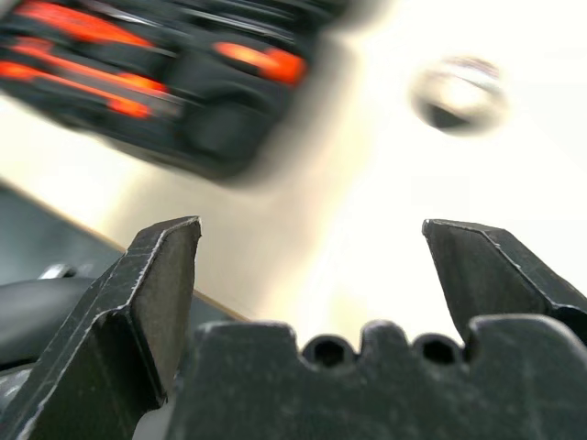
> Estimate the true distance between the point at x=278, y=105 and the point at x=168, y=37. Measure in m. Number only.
0.094
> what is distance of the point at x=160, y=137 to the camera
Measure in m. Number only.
0.210
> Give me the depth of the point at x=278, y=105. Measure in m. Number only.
0.223
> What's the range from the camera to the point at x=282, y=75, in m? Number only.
0.228
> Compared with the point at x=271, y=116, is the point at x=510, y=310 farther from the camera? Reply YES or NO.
NO
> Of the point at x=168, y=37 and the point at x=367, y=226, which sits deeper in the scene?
point at x=168, y=37
